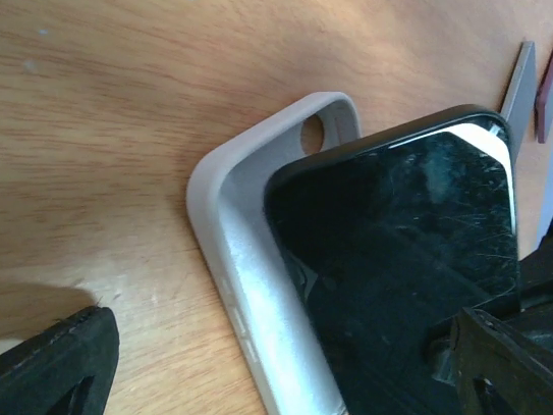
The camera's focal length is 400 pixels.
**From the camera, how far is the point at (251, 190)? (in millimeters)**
125 millimeters

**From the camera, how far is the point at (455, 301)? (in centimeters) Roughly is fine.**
13 centimeters

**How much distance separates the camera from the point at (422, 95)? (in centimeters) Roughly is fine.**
21 centimeters

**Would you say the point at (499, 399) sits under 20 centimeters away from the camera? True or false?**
true

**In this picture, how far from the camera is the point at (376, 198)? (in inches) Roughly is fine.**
4 inches

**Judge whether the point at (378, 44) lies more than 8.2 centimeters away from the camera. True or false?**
true

